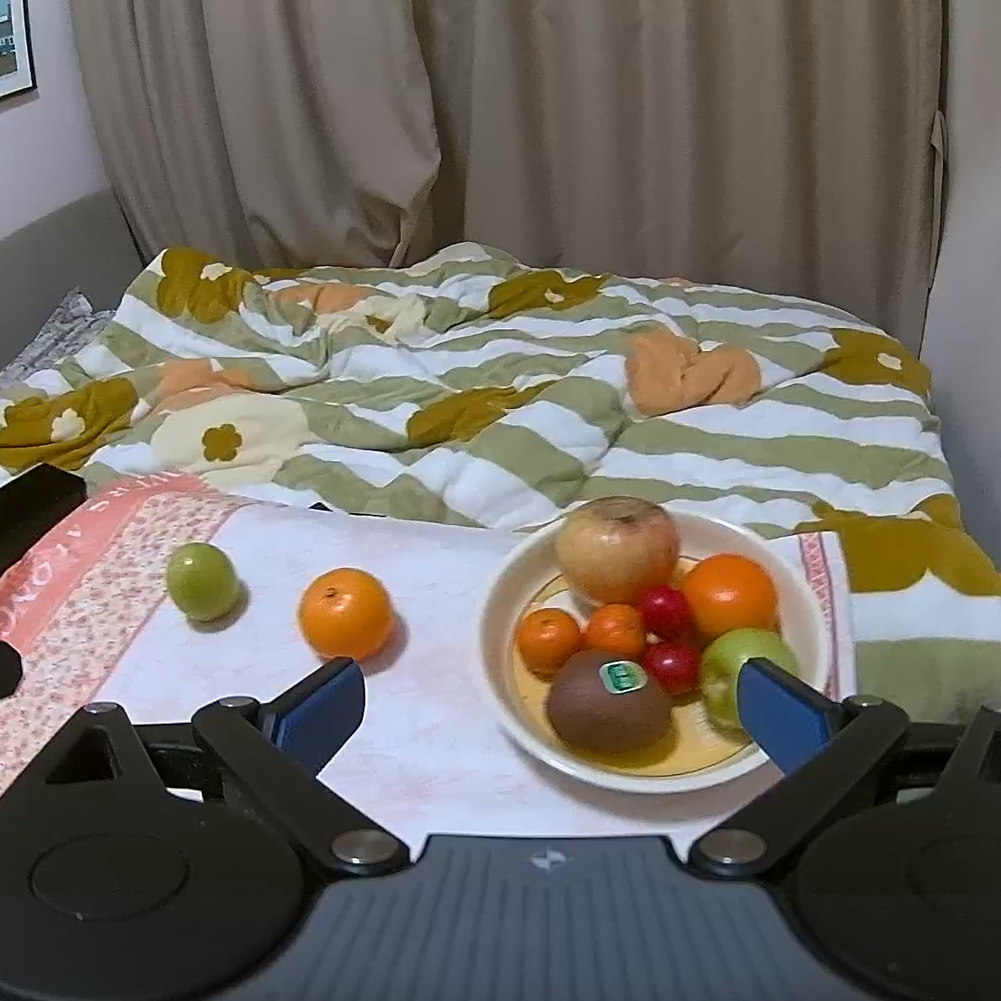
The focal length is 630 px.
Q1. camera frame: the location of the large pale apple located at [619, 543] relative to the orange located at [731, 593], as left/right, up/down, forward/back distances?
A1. Left by 62 mm / up by 27 mm / forward by 8 mm

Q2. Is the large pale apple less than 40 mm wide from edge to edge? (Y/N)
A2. N

